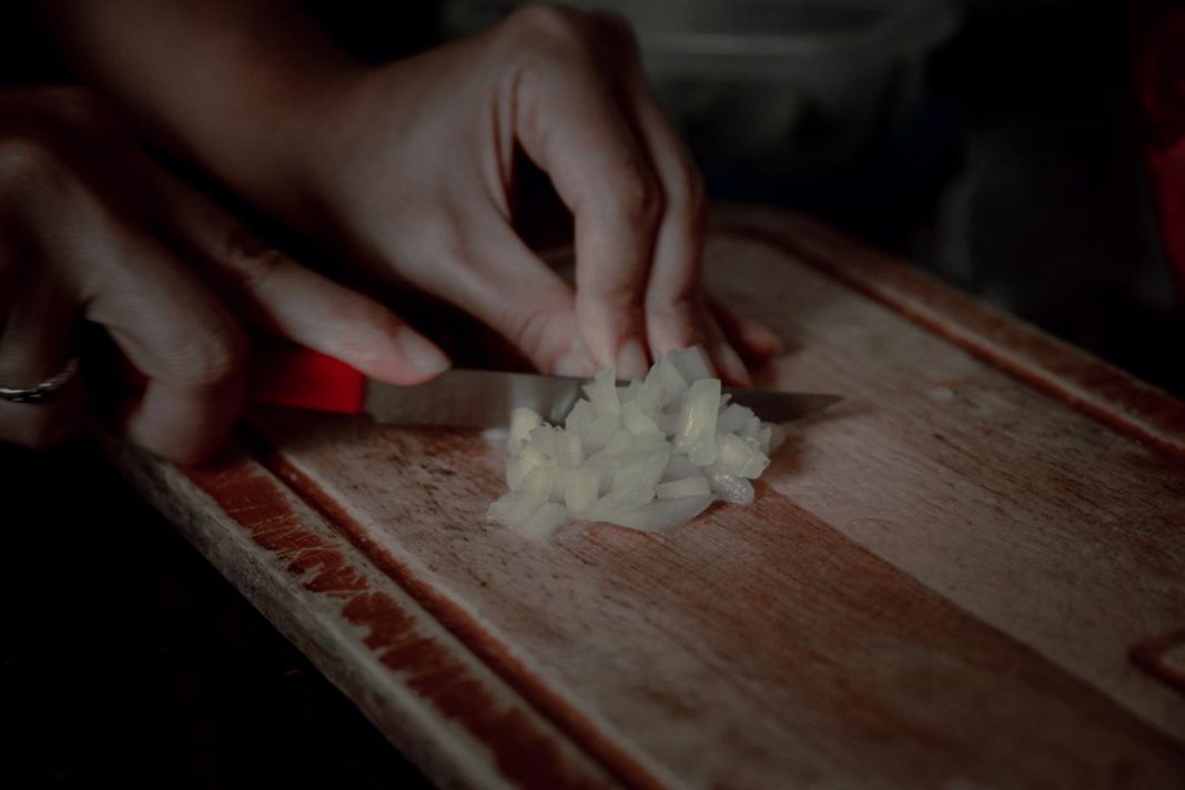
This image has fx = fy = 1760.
The distance separating the knife at pixel [459, 395] and pixel [1164, 325] is roughly 10.2 inches.
In this image, the depth of the pile of diced onion at pixel [634, 453] is roughly 16.2 inches.
From where the picture was taken, the knife at pixel [459, 395] is about 17.0 inches away.
The distance separating the red knife handle at pixel [306, 381] and the pile of diced onion at pixel [634, 453] is roughly 3.2 inches.
Looking through the camera, pixel [85, 307] is about 15.7 inches away.
Measured point to point, pixel [394, 249] and pixel [1072, 514] are 7.3 inches apart.
